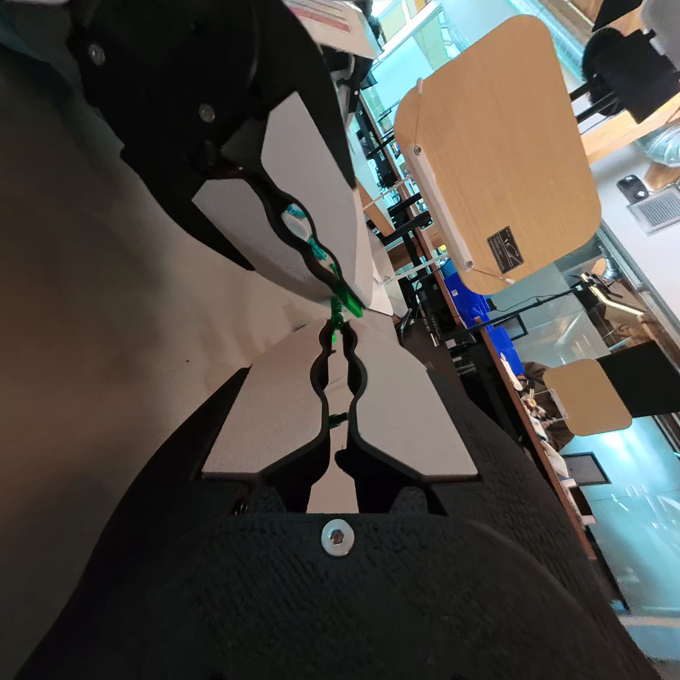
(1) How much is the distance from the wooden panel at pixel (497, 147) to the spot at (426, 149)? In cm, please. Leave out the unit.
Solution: 10.7
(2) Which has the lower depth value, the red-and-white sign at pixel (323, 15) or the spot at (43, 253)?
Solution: spot at (43, 253)
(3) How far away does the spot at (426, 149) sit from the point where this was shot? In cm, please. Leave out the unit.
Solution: 42.8
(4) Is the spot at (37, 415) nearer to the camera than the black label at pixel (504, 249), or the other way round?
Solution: spot at (37, 415)
